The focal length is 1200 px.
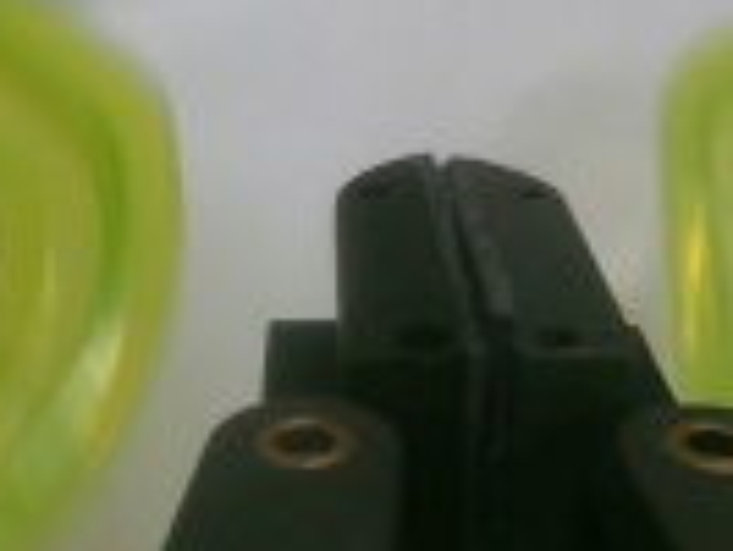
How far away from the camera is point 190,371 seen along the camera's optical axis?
19.5 cm

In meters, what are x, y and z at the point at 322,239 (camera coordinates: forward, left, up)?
(0.213, 0.008, 0.006)

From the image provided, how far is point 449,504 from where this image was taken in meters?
0.087

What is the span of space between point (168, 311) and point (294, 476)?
12.5 centimetres

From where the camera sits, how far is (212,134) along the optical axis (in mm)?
220

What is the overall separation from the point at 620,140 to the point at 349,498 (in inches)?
6.91

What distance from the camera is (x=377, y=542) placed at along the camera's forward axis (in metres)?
0.070

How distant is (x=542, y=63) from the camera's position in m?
0.244

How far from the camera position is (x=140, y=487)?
0.183 metres

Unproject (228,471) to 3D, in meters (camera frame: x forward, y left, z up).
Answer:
(0.077, 0.009, -0.013)

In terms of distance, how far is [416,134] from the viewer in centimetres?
22.9

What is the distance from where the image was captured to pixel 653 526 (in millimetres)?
72

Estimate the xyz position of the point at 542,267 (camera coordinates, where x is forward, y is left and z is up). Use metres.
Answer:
(0.102, -0.015, 0.001)

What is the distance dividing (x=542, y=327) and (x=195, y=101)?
145mm

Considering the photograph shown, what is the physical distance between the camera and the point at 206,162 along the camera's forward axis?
0.217 metres
